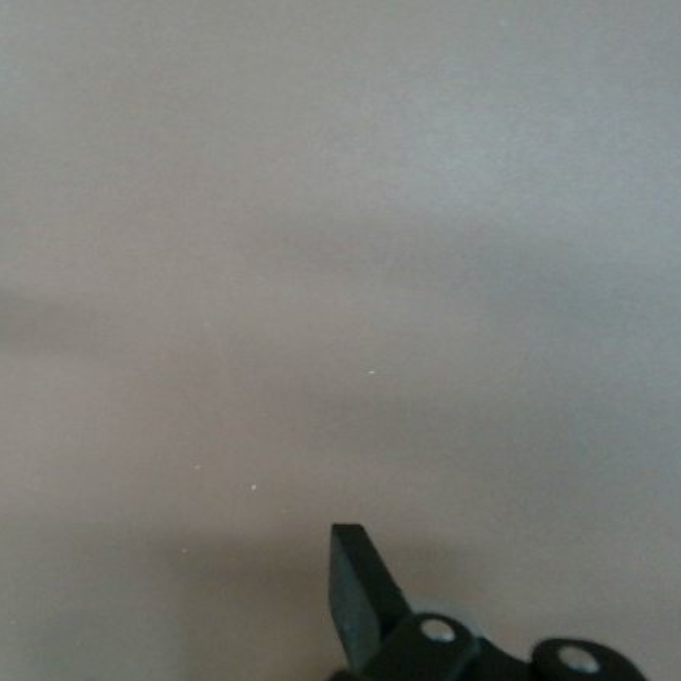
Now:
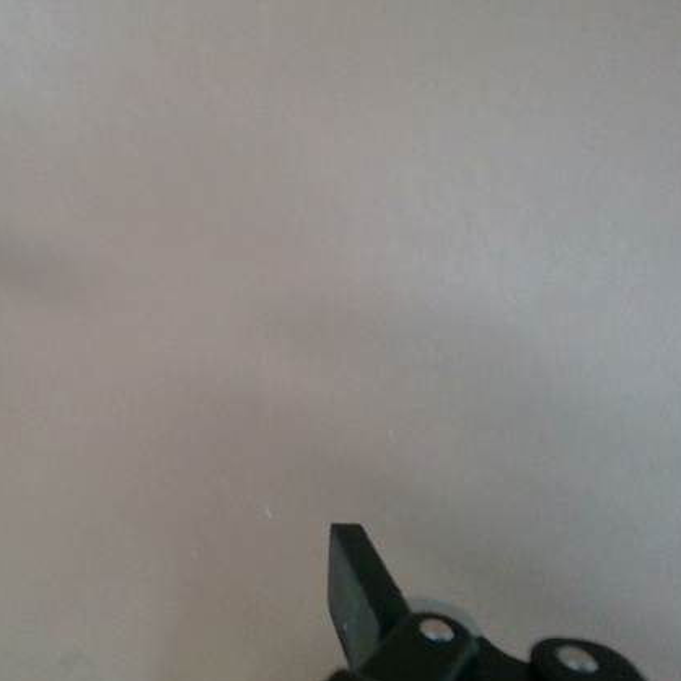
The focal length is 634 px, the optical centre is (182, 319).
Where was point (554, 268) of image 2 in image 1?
[511, 137]
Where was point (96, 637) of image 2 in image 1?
[102, 660]
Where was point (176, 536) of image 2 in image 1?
[159, 535]
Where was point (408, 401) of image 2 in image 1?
[378, 328]
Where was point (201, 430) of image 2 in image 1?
[155, 414]
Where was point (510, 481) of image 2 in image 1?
[515, 391]
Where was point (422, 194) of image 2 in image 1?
[338, 86]
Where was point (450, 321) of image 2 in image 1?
[405, 227]
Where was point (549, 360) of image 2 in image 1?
[529, 245]
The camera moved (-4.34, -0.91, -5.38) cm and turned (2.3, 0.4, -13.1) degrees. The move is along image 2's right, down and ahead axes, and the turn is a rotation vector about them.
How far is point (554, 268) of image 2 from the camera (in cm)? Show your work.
Match in image 1: (511, 137)
Lens distortion: small
With the camera's turn undone = (511, 137) rotated by (-2.3, -0.4, 13.1) degrees = (532, 242)
Parallax in y = 242 − 268 = -26 px
Pixels from centre = 242 − 319 = -77 px
Depth = (focal length × move down − pixels from centre × move ahead) ÷ parallax = (634 × (-0.91) − (-77) × (-5.38)) ÷ (-26) = (-576.94 − 414.26) ÷ (-26) = -991.2 ÷ (-26) = 38.1 cm
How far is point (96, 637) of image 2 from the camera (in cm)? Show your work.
Match in image 1: (102, 660)
Lens distortion: small
With the camera's turn undone = (102, 660) rotated by (-2.3, -0.4, 13.1) degrees = (16, 665)
Parallax in x = 16 − 96 = -80 px
Pixels from centre = 16 − 182 = -166 px
Depth = (focal length × move right − pixels from centre × move ahead) ÷ parallax = (634 × (-4.34) − (-166) × (-5.38)) ÷ (-80) = (-2751.56 − 893.08) ÷ (-80) = -3644.64 ÷ (-80) = 45.6 cm
